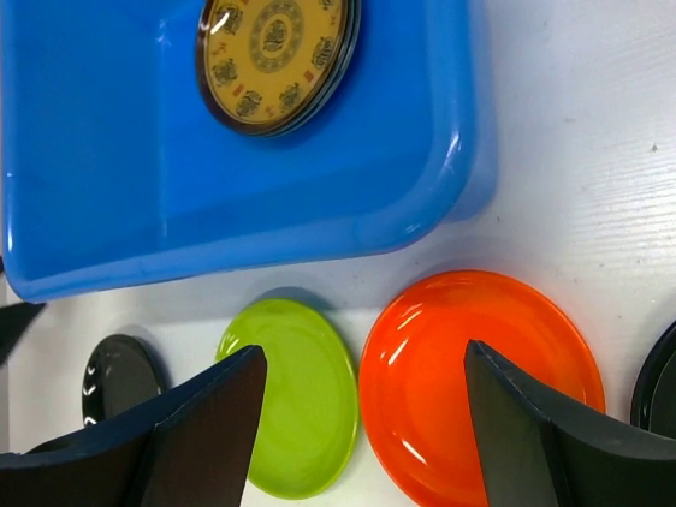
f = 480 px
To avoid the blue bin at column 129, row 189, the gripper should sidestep right.
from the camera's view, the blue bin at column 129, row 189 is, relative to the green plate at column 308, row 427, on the left.
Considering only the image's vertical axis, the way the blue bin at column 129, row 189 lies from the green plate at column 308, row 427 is up.
